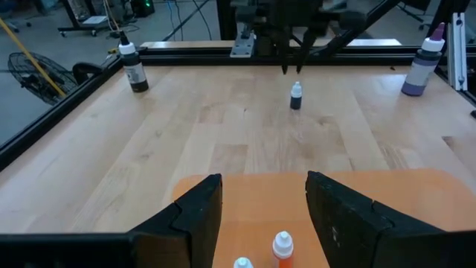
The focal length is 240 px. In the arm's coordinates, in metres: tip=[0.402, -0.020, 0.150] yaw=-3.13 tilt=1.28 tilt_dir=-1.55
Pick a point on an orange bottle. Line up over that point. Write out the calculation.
Orange bottle: at (282, 248)
Where the gripper would land: below the image
Error right in the image ≈ 0.022 m
Error up in the image ≈ 0.029 m
Image right, in the arm's axes = (cos(yaw), sin(yaw)) = (cos(-3.13), sin(-3.13)) = (-1.000, -0.012)
Image up, in the arm's axes = (-sin(yaw), cos(yaw)) = (0.012, -1.000)
Move = error right × image right + error up × image up = 0.022 × (-1.000, -0.012) + 0.029 × (0.012, -1.000) = (-0.022, -0.029) m
Goal = tip + move = (0.402, -0.020) + (-0.022, -0.029) = (0.380, -0.049) m
Length of the move = √((-0.022)² + (-0.029)²) = 0.036 m
Lined up already (within 0.02 m)? 0.036 ≥ 0.02, so no
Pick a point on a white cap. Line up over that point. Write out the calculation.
White cap: at (295, 93)
Where the gripper would land: below the image
Error right in the image ≈ 0.079 m
Error up in the image ≈ 0.295 m
Image right, in the arm's axes = (cos(yaw), sin(yaw)) = (cos(-3.13), sin(-3.13)) = (-1.000, -0.012)
Image up, in the arm's axes = (-sin(yaw), cos(yaw)) = (0.012, -1.000)
Move = error right × image right + error up × image up = 0.079 × (-1.000, -0.012) + 0.295 × (0.012, -1.000) = (-0.075, -0.296) m
Goal = tip + move = (0.402, -0.020) + (-0.075, -0.296) = (0.327, -0.316) m
Length of the move = √((-0.075)² + (-0.296)²) = 0.305 m
Lined up already (within 0.02 m)? 0.305 ≥ 0.02, so no
